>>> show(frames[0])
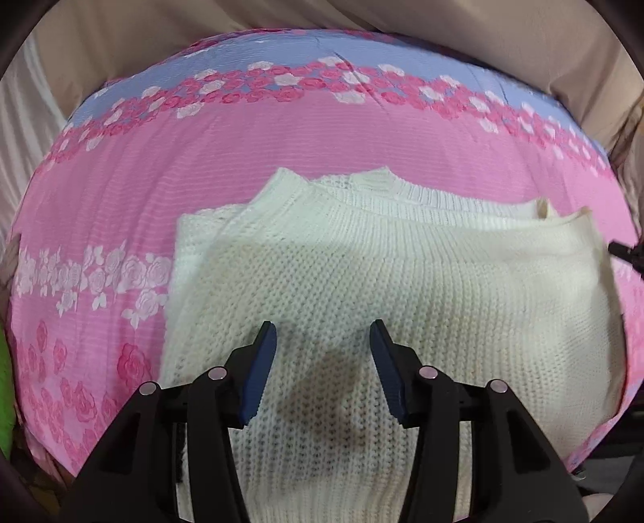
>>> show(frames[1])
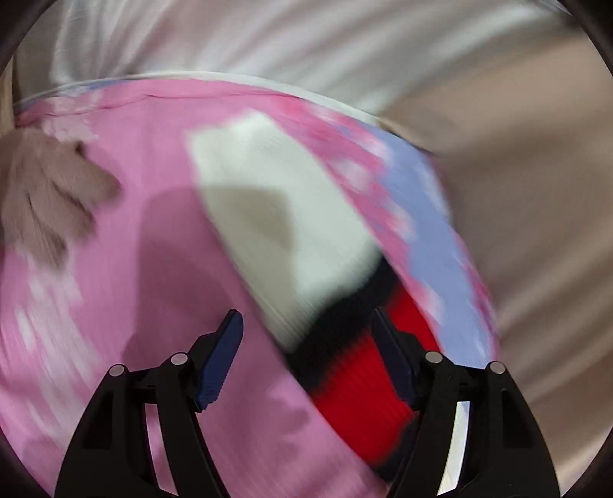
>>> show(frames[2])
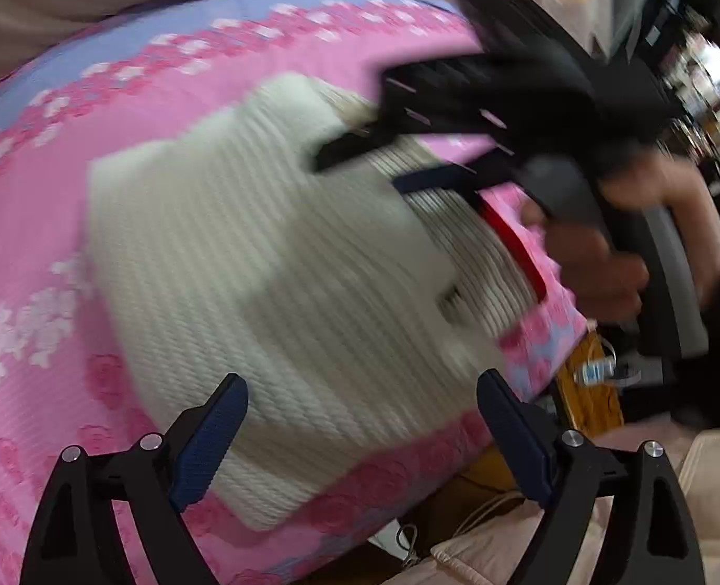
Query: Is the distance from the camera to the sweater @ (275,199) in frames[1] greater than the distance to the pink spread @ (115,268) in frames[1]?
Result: Yes.
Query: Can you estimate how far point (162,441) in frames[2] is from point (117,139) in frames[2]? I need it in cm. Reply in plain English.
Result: About 30 cm.
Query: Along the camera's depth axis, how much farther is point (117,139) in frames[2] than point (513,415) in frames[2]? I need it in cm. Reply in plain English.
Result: By about 14 cm.
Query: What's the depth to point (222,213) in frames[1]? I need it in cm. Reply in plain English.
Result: Depth: 14 cm.
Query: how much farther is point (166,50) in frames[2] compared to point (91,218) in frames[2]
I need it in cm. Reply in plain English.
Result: It's 11 cm farther away.
